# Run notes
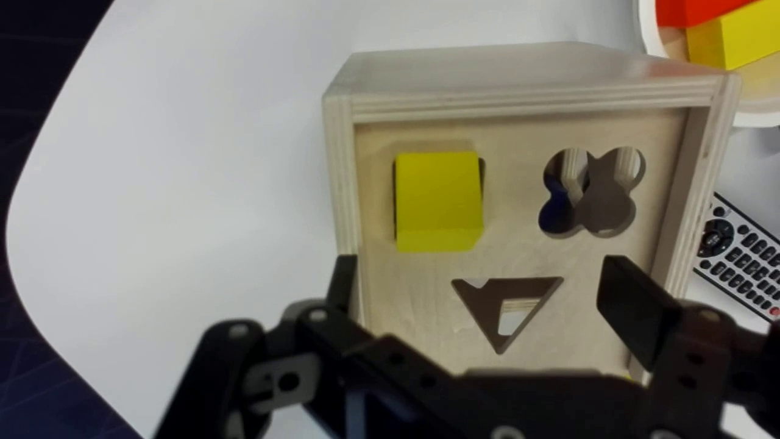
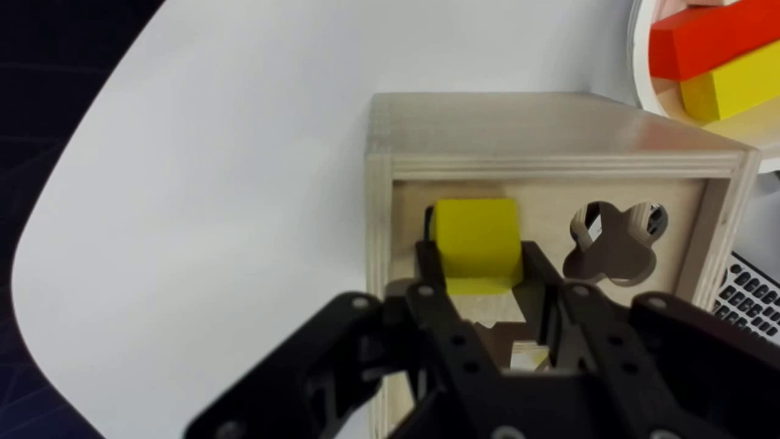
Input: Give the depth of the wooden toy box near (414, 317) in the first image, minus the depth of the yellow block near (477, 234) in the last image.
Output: 1.4 inches
